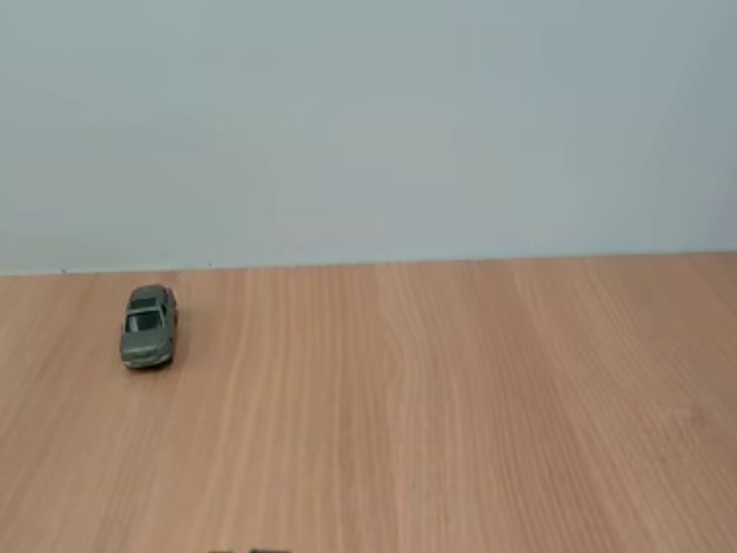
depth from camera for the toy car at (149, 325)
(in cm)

I'd estimate 40.3 cm.

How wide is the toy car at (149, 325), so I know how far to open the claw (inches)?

Around 1.1 in across.

